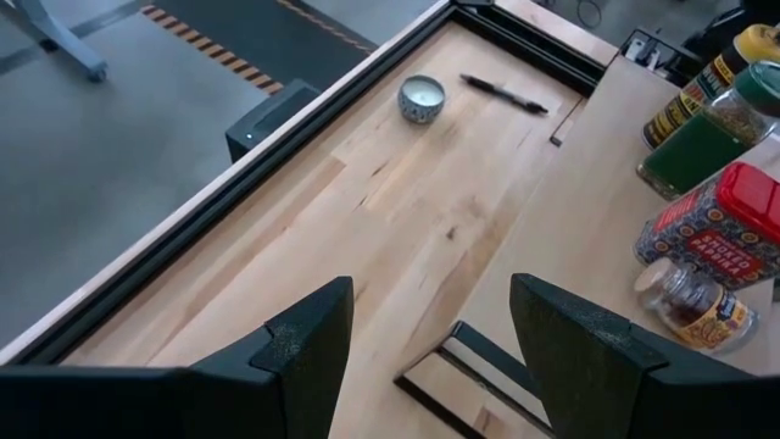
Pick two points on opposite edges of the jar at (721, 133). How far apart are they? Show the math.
True size ≈ 4.3 cm
Edge pixels: (701, 111), (740, 155)
Size in pixels = √((740 − 701)² + (155 − 111)²) = 59 px
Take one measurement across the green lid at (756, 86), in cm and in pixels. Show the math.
True size ≈ 3.3 cm
Edge pixels: (756, 62), (756, 109)
Size in pixels = 109 − 62 = 47 px
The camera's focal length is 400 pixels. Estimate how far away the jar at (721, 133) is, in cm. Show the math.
Depth = focal length × true size ÷ size in pixels = 400 × 4.3 ÷ 59 = 29.2 cm
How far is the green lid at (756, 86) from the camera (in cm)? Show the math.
Depth = focal length × true size ÷ size in pixels = 400 × 3.3 ÷ 47 = 28.1 cm
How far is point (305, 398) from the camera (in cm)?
6.8
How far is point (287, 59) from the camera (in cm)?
170.4
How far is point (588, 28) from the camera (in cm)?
222.0
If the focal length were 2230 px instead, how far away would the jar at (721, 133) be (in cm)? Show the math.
Depth = focal length × true size ÷ size in pixels = 2230 × 4.3 ÷ 59 = 162.5 cm
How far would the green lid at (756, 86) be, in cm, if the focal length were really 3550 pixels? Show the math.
Depth = focal length × true size ÷ size in pixels = 3550 × 3.3 ÷ 47 = 249.3 cm
